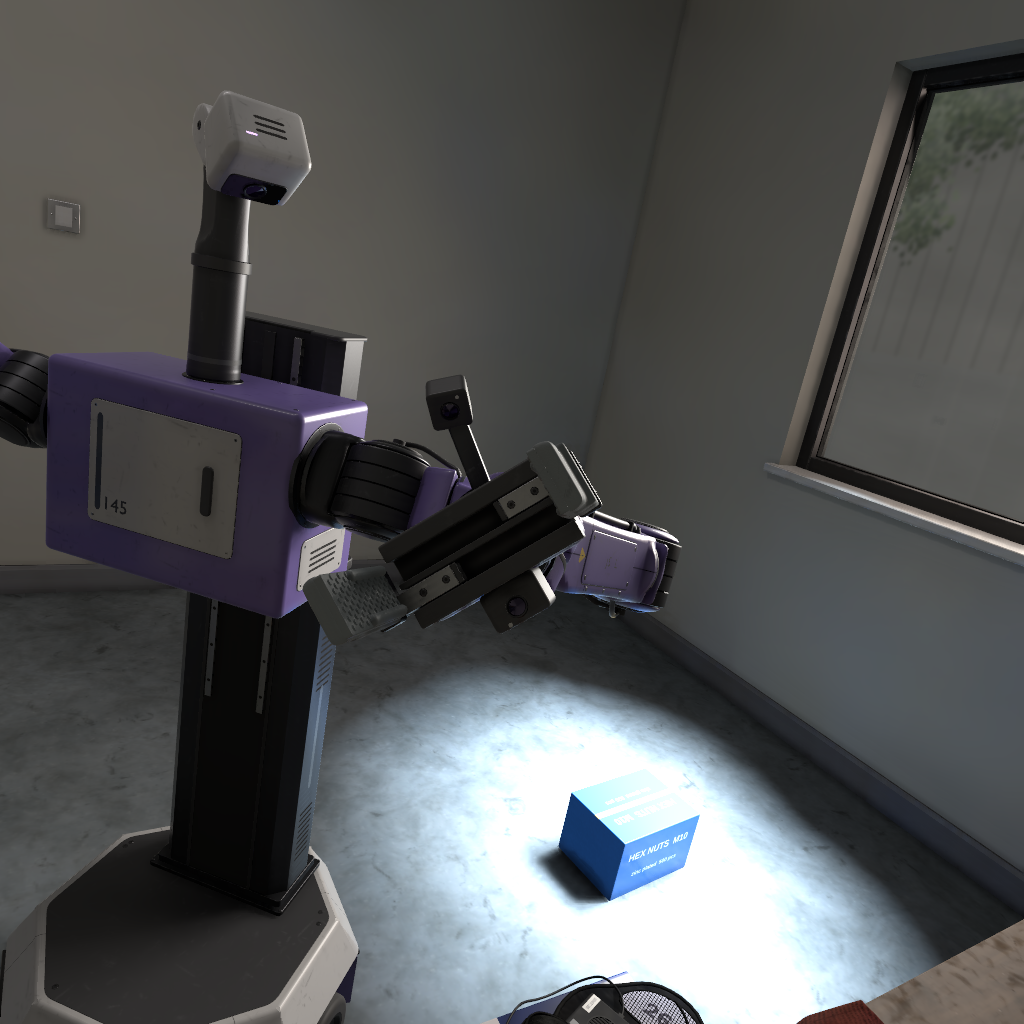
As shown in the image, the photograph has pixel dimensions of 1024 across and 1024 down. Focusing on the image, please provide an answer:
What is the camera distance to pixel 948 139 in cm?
385.6

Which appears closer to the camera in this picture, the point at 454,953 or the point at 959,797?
the point at 454,953

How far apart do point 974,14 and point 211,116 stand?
7.471 feet

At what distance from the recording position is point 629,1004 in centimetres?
117.2

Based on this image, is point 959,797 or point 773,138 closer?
point 959,797

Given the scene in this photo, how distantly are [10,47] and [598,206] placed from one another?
206.0 cm

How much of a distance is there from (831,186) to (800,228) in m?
0.154

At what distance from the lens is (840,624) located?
2.380 meters

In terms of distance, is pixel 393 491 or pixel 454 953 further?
pixel 454 953

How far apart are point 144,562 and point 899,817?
221.1 centimetres

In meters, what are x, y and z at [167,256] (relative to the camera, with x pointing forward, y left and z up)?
(2.429, 1.126, 0.835)

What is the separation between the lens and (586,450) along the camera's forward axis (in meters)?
3.531

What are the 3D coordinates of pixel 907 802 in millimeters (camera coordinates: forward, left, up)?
(2168, -1153, -847)

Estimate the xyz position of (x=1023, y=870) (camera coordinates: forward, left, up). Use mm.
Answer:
(1918, -1319, -925)

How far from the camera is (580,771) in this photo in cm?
215.1

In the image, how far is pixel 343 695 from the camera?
2.302m

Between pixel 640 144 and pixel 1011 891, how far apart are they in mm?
2908

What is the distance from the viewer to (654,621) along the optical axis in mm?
3107

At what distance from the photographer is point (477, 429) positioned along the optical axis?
3205mm

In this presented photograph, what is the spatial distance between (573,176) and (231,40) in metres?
1.339

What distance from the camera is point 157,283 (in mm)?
2441

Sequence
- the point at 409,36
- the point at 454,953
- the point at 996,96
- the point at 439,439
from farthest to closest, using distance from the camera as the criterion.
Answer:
the point at 996,96 → the point at 439,439 → the point at 409,36 → the point at 454,953

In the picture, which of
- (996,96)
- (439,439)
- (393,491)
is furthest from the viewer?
(996,96)
